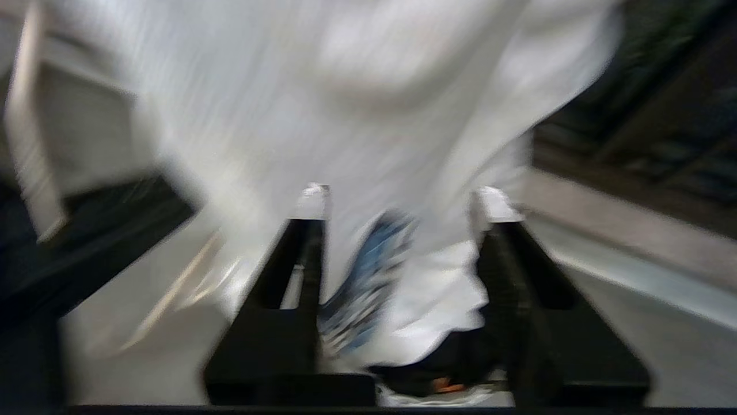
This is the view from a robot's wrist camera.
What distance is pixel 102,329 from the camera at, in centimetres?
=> 89.6 centimetres
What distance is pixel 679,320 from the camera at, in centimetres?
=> 86.8 centimetres
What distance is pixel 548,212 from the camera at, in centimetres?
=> 73.2 centimetres
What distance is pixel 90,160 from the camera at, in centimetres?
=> 109.4 centimetres
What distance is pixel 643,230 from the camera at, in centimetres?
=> 70.3 centimetres
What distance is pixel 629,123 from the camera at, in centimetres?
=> 62.0 centimetres
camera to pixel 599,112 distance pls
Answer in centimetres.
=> 67.8 centimetres
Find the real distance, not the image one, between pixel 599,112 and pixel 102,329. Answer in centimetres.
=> 118.2 centimetres
